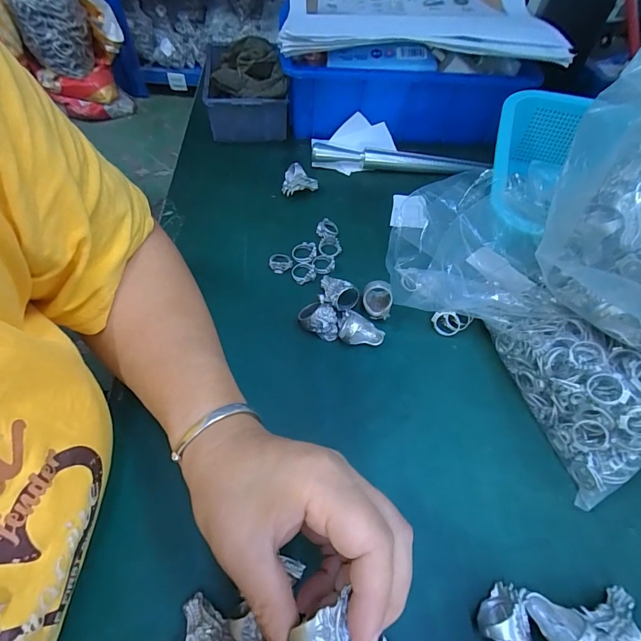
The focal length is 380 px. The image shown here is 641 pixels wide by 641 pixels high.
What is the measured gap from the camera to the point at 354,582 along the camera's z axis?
15.4 centimetres

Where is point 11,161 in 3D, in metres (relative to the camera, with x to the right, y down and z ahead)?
(-0.121, -0.062, 0.148)

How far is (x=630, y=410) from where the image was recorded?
236 mm

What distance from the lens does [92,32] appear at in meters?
1.834

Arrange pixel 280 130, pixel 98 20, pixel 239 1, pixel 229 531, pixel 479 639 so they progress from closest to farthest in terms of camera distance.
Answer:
pixel 229 531, pixel 479 639, pixel 280 130, pixel 98 20, pixel 239 1

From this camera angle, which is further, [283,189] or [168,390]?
[283,189]

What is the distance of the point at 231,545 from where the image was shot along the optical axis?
0.167 m

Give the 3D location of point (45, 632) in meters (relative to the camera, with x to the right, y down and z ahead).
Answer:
(-0.127, 0.144, 0.174)

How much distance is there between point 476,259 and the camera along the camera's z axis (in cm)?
33.0

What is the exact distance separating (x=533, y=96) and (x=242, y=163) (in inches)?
12.45

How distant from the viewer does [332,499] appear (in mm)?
162

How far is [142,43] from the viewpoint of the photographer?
81.76 inches

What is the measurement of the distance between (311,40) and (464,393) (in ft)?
1.199

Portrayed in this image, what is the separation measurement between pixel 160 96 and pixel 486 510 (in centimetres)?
253.6

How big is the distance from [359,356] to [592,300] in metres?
0.170

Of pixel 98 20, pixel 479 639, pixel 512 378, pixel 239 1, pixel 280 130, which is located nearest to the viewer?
pixel 479 639

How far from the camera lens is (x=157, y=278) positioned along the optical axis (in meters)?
0.259

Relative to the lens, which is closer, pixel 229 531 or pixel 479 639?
pixel 229 531

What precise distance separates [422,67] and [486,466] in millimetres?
405

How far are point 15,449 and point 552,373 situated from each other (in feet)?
1.022

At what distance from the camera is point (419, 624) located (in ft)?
0.715

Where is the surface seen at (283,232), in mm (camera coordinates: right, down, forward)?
(-38, -90, 384)

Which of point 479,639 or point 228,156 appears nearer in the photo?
point 479,639
